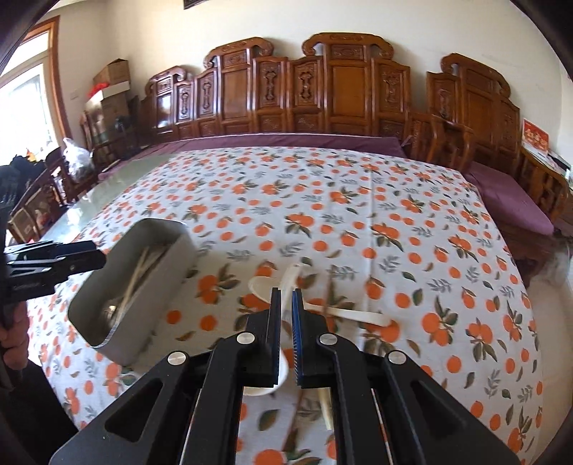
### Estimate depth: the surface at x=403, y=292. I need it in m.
The surface at x=403, y=292 sits about 0.234 meters away.

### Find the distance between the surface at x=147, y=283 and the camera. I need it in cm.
Depth: 20.7 centimeters.

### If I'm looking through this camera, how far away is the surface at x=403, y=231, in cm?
I'd say 31.4 centimeters.

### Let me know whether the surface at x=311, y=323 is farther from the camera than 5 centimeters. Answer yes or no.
yes

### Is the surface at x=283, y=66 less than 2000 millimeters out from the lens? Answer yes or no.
yes

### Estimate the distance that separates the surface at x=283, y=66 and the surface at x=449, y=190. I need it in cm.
About 115.8 centimeters, straight-line.

